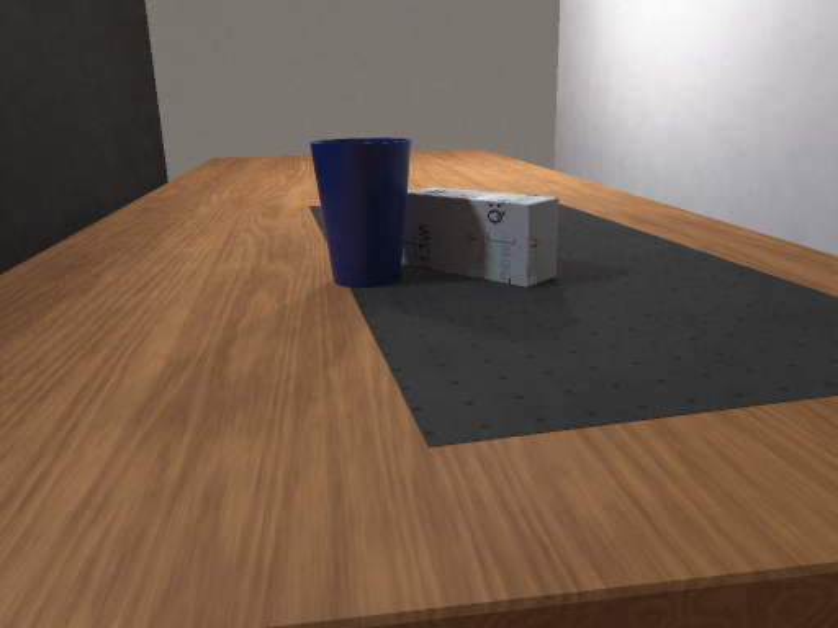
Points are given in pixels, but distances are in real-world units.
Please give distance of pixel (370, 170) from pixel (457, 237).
about 9.3cm

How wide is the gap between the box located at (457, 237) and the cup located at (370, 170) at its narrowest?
about 1.9cm

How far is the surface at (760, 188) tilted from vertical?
about 0°

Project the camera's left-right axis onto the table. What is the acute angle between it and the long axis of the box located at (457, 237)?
about 42°

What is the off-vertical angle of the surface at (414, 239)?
about 0°

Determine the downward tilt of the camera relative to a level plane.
about 17°

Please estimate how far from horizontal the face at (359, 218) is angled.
about 84°

